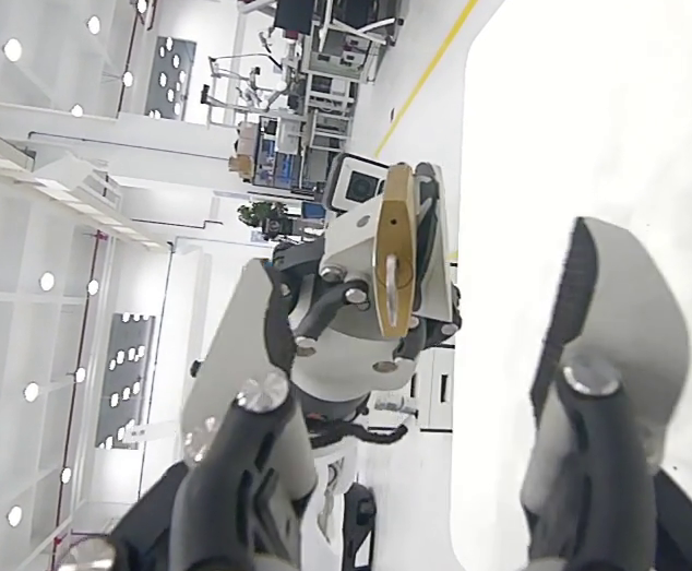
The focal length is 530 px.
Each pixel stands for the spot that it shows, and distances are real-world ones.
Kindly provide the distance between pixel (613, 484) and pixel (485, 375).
46.6 centimetres
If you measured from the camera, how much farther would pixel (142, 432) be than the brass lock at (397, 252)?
603.6 centimetres
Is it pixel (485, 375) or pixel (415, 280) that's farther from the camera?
pixel (485, 375)
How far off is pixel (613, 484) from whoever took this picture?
7.0 centimetres
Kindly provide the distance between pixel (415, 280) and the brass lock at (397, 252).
1.2 centimetres
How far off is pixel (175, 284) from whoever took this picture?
641.5 centimetres
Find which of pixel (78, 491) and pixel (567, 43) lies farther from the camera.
pixel (78, 491)
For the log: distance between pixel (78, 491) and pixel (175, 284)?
252.8 centimetres
